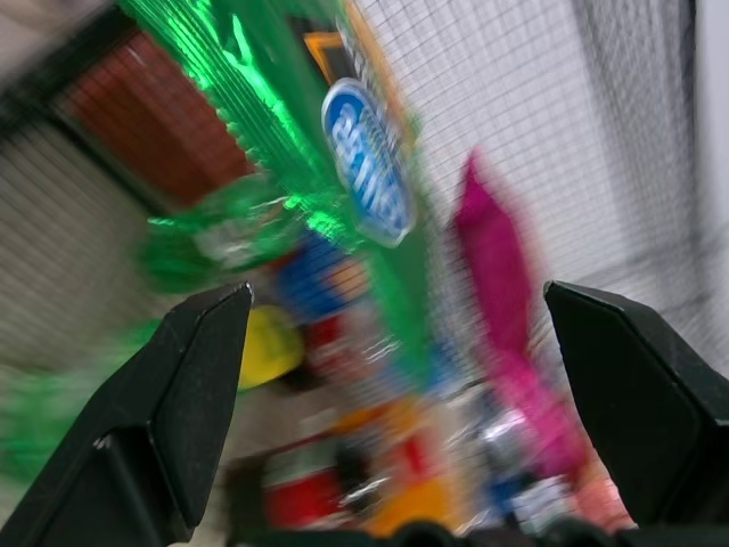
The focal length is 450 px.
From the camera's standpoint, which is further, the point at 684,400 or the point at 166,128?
the point at 166,128

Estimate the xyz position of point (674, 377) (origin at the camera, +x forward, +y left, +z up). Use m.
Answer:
(0.066, -0.046, -0.015)

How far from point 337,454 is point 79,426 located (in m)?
0.221

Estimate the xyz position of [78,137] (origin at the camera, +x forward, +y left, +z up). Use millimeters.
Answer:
(331, 214, 102)

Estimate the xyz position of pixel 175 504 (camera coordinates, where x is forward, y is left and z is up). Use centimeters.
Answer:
(6.8, 2.9, -3.5)

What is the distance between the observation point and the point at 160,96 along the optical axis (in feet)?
1.109

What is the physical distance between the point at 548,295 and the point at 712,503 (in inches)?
2.10

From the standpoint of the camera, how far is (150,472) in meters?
0.063

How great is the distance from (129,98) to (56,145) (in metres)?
0.062

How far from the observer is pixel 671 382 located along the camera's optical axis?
0.218 feet

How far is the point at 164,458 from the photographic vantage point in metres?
0.063

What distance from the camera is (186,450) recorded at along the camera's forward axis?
0.069m

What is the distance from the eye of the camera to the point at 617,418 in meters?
0.079

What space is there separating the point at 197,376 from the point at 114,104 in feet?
1.111

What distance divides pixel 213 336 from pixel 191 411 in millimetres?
15

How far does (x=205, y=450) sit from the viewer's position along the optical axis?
0.077 metres

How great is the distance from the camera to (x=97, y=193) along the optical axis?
334 millimetres

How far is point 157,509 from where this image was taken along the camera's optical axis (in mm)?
65
